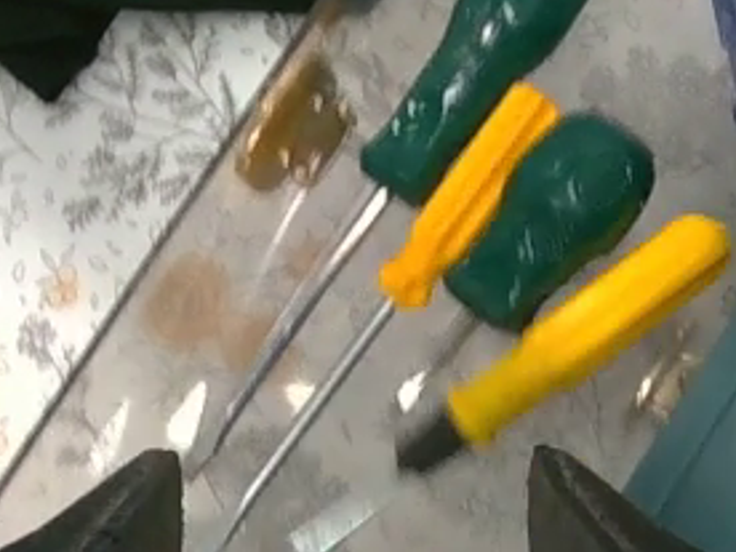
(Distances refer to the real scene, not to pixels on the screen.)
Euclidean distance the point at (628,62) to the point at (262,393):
0.182 meters
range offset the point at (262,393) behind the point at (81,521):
0.280 meters
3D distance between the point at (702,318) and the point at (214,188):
0.193 meters
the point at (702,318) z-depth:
0.357 meters
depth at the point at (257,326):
0.400 meters
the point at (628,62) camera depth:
0.389 meters
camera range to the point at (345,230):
0.400 meters
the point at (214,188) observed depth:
0.421 meters
